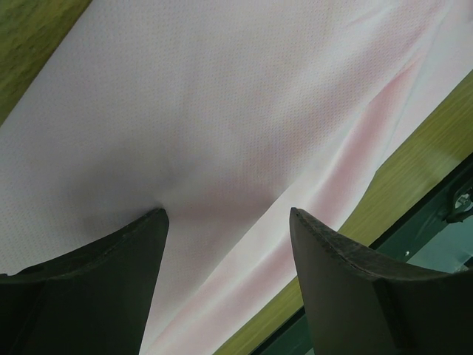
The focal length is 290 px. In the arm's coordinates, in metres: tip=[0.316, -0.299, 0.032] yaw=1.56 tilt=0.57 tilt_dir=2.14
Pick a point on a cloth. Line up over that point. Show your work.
Cloth: pixel (227, 114)
Going straight down, the gripper lands at: (214, 197)
Error right in the picture: about 0.006 m
Error up in the picture: about 0.048 m
Picture right, in the arm's axes = (cos(yaw), sin(yaw)) = (cos(1.56), sin(1.56)) = (0.011, 1.000)
Picture up, in the arm's axes = (-sin(yaw), cos(yaw)) = (-1.000, 0.011)
Move = error right * picture right + error up * picture up = 0.006 * (0.011, 1.000) + 0.048 * (-1.000, 0.011) = (-0.048, 0.007) m
Target = tip + move = (0.316, -0.299) + (-0.048, 0.007) = (0.268, -0.292) m
Length of the move = sqrt((-0.048)^2 + 0.007^2) = 0.049 m
Lined up to begin with (within 0.02 m)? 0.049 >= 0.02, so no
